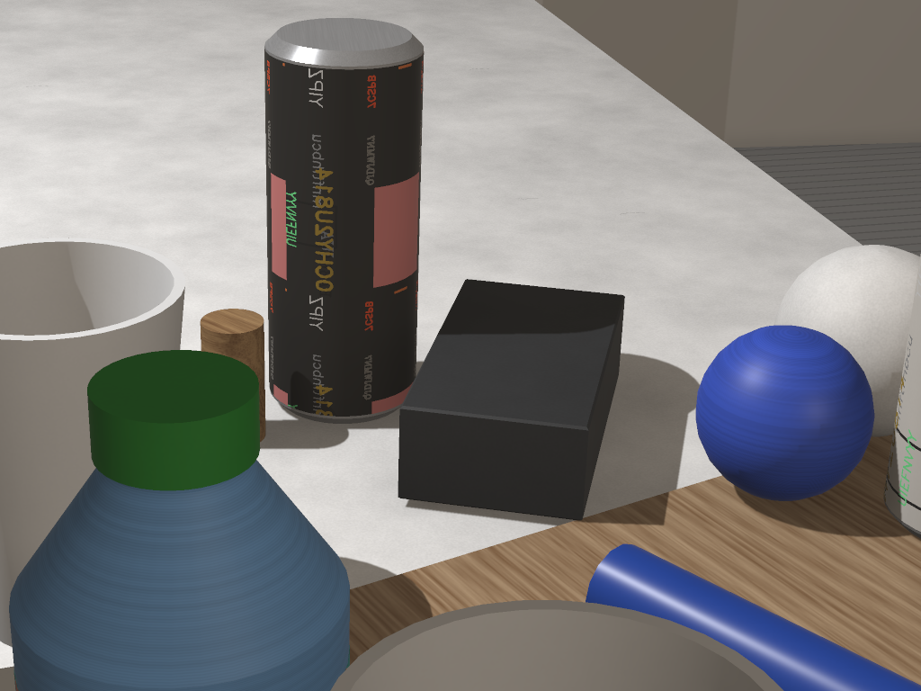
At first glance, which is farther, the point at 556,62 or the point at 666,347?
the point at 556,62

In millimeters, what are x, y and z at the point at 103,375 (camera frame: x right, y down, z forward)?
(-64, 5, 303)

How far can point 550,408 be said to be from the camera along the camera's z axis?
0.54m

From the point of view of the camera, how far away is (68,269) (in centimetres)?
48.1

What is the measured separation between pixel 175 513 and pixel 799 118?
154.49 inches

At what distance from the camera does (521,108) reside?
967mm

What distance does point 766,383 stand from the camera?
525 millimetres

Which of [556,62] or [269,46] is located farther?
[556,62]

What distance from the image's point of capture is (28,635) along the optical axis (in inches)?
11.82

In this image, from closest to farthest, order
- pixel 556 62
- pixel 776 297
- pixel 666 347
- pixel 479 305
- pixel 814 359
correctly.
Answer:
pixel 814 359
pixel 479 305
pixel 666 347
pixel 776 297
pixel 556 62

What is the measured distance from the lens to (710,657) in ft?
0.93

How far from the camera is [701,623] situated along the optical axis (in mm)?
448

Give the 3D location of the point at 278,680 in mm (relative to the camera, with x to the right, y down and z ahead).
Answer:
(-32, 59, 298)

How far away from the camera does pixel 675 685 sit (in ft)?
0.95

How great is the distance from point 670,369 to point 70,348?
0.29 metres

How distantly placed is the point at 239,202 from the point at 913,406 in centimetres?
38.5

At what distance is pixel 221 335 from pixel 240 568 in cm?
27.3
